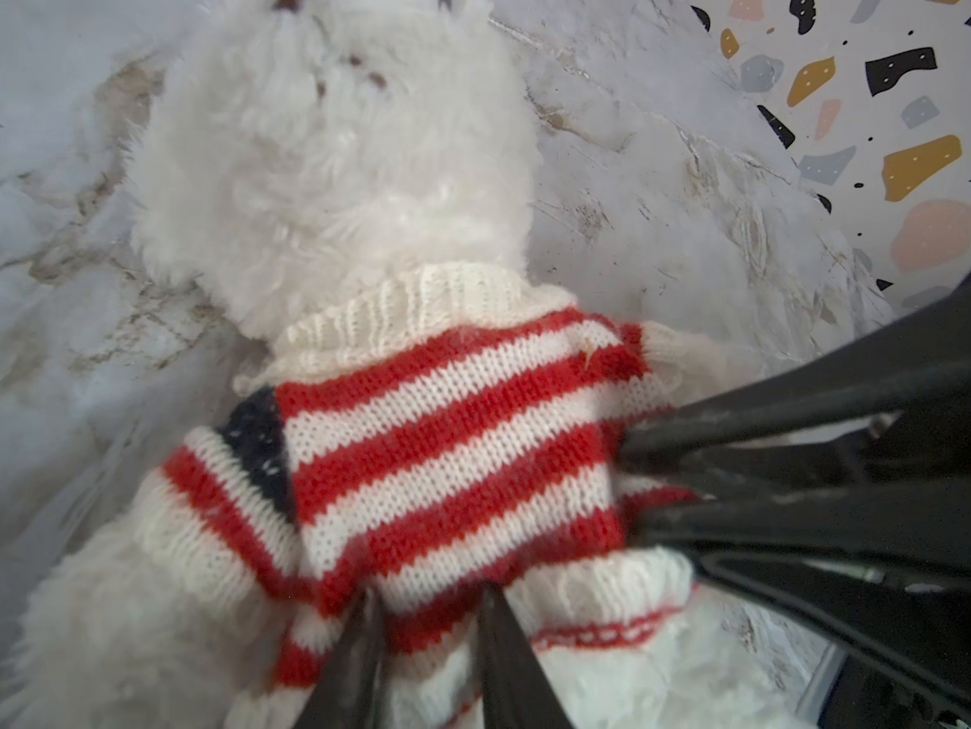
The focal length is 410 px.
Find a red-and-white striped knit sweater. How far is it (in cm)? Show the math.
Position in the image: (411, 469)
Edges: (194, 593), (666, 401)
Size in pixels = √((666 − 194)² + (593 − 401)²) = 510 px
Actual size ≈ 12.0 cm
Distance = focal length × actual size ÷ size in pixels = 410 × 12.0 ÷ 510 = 9.6 cm
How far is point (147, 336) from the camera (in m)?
0.15
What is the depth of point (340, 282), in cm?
9.7
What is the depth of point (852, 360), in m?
0.08
